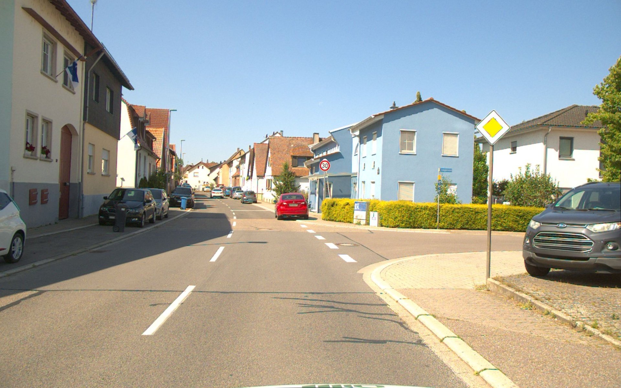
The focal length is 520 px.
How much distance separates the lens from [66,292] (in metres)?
7.83

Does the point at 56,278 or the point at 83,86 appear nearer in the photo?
the point at 56,278

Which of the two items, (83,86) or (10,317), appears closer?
(10,317)

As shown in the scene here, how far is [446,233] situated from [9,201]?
673 inches

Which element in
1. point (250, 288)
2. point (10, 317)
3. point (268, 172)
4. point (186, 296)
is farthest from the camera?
point (268, 172)

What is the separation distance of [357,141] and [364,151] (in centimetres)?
450

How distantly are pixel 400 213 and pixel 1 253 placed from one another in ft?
57.4

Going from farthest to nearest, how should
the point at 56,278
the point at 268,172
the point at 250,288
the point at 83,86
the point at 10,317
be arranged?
the point at 268,172 → the point at 83,86 → the point at 56,278 → the point at 250,288 → the point at 10,317

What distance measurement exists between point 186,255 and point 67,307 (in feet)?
19.0

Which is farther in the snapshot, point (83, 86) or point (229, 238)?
point (83, 86)

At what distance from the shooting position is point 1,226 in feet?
31.6

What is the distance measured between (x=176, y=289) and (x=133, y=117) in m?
37.4

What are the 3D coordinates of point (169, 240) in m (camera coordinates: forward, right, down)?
(16.49, -4.59, 1.48)

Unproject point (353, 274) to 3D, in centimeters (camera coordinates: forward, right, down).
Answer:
(1023, 75, 156)

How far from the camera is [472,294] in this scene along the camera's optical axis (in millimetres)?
8157

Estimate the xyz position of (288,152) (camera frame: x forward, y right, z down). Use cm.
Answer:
(6269, -322, -439)

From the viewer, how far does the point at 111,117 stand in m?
29.1

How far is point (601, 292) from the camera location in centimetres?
747

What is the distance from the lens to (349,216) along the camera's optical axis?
26.8 metres

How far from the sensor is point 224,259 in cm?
1209

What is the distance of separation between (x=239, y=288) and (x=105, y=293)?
2.02 m

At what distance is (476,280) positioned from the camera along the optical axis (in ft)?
30.8

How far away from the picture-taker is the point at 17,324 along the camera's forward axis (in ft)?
19.5
